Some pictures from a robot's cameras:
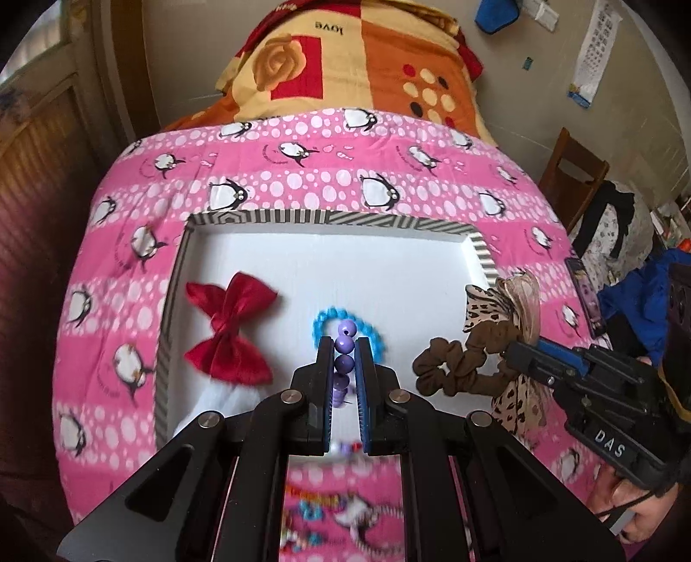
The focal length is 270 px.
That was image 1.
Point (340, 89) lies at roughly thirty-six centimetres from the camera.
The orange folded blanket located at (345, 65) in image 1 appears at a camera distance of thirty-five centimetres.
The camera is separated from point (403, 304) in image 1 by twenty-six centimetres.
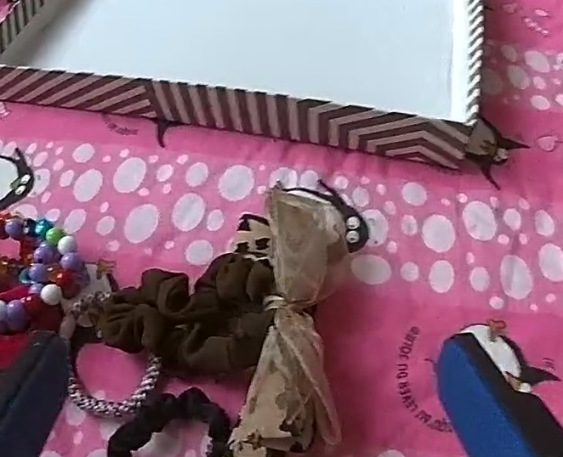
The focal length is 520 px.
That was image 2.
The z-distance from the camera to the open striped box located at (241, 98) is twenty-seven centimetres.
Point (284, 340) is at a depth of twenty centimetres.
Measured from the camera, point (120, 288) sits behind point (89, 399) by four centimetres.
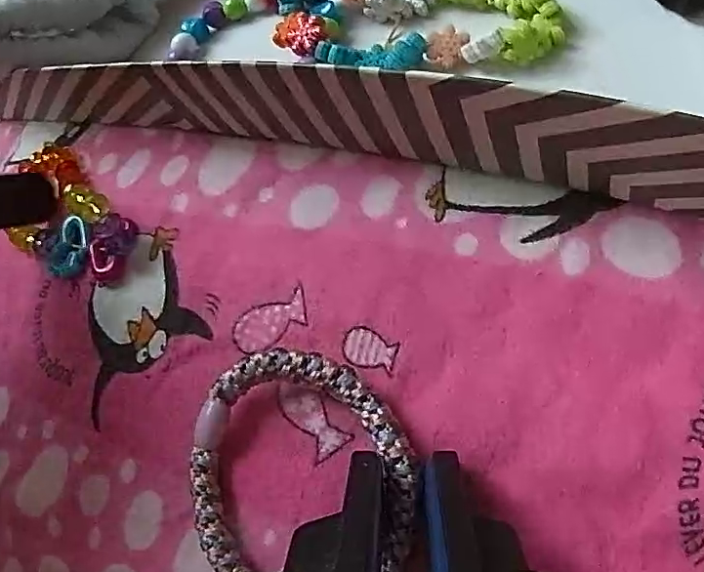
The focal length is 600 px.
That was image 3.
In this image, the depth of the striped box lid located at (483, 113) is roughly twelve centimetres.
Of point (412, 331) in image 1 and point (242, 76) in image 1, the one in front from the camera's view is point (412, 331) in image 1.
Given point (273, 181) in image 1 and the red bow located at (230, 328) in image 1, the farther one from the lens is point (273, 181) in image 1.
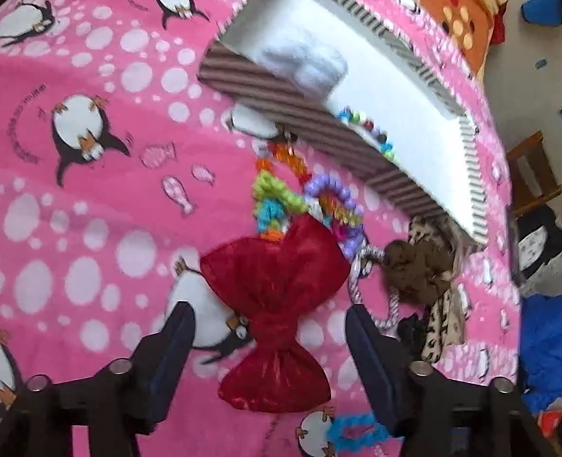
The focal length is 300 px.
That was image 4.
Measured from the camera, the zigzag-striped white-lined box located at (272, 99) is eighteen centimetres away.
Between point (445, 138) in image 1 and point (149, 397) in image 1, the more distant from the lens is point (445, 138) in image 1.
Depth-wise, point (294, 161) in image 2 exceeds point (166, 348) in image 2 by seven centimetres.
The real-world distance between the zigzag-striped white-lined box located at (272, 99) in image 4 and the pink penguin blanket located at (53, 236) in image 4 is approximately fifteen centimetres.
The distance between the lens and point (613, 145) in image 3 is eleven centimetres.
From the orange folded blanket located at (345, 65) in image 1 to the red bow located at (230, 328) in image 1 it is forty-five centimetres.
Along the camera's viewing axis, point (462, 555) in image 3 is eight centimetres out.
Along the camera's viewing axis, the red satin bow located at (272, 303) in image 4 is fourteen centimetres out.
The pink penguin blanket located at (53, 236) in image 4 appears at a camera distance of eleven centimetres.
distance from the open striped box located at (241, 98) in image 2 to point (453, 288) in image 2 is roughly fourteen centimetres
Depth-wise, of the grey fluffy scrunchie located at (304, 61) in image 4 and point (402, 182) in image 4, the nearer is the grey fluffy scrunchie located at (304, 61) in image 4.
